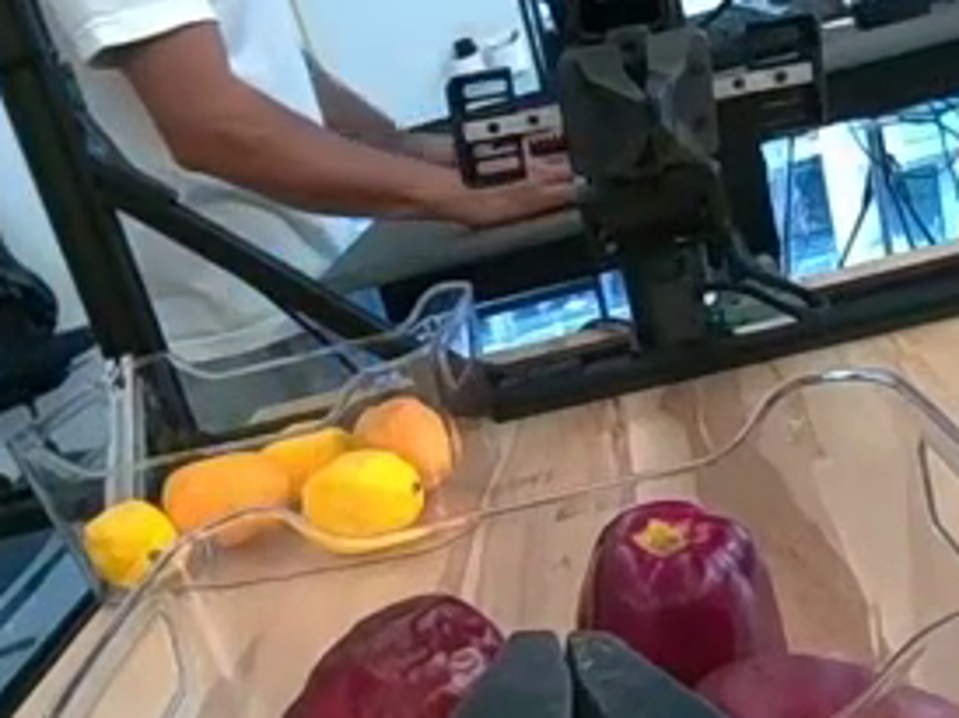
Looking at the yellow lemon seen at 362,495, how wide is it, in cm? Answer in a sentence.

The yellow lemon seen at 362,495 has a width of 6.7cm.

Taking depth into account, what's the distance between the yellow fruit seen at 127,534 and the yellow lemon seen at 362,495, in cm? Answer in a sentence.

Between the yellow fruit seen at 127,534 and the yellow lemon seen at 362,495, the distance is 13.7cm.

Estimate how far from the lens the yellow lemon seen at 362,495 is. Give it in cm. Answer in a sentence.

Relative to the camera, the yellow lemon seen at 362,495 sits at a depth of 61.2cm.

